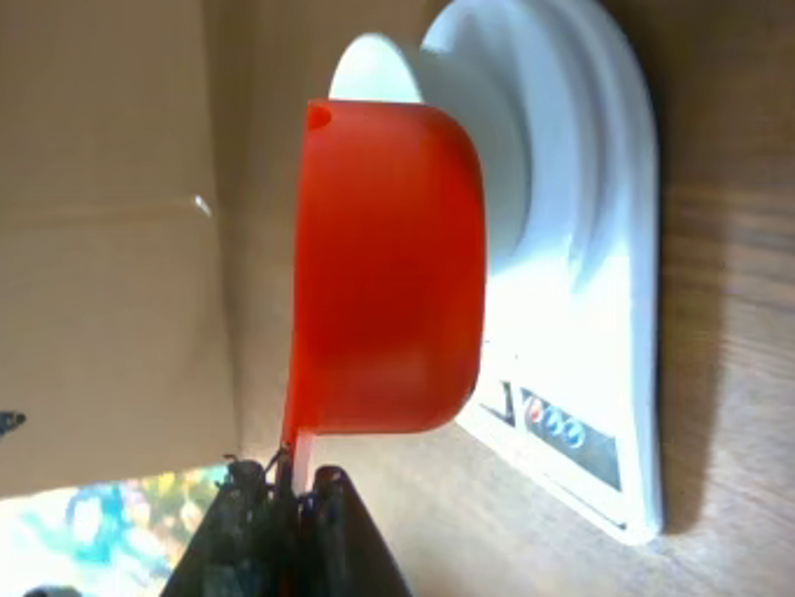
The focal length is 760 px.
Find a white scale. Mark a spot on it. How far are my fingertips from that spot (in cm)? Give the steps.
Where the fingertips would meet: pixel (300, 505), depth: about 9.5 cm
White scale: pixel (523, 66), depth: about 28.7 cm
Forward = object depth - fingertip depth = 28.7 - 9.5 = 19.2 cm
Right of the fingertips: about 8.4 cm
Down from the fingertips: about -9.6 cm
Total distance = sqrt(forward^2 + right^2 + down^2) = sqrt(19.2^2 + 8.4^2 + (-9.6)^2) = 23.1 cm
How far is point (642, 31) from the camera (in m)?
0.279
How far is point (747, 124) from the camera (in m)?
0.240
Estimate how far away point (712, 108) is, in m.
0.252
